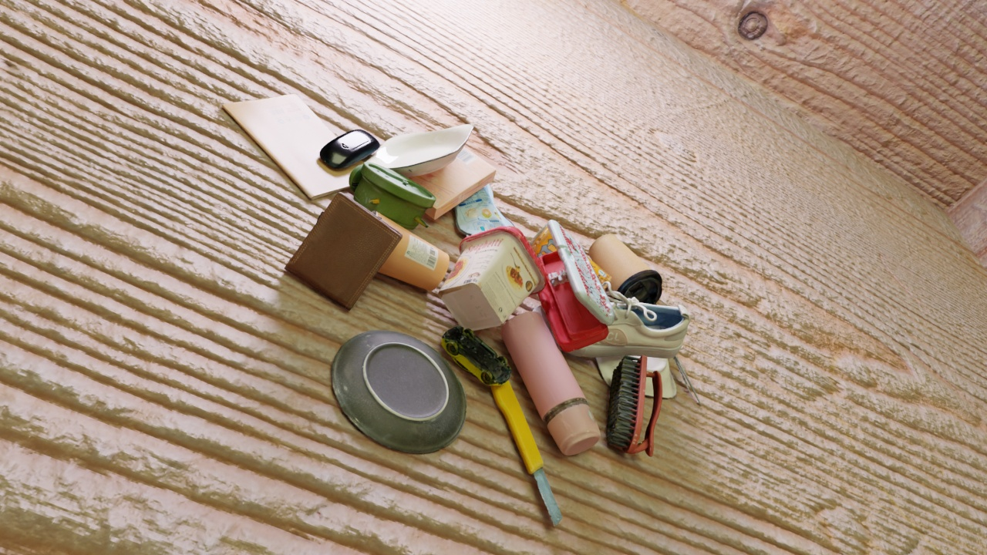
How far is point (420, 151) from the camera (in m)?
1.126
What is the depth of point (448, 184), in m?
1.148
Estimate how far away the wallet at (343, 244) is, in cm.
90.3
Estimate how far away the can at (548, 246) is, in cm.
119.2
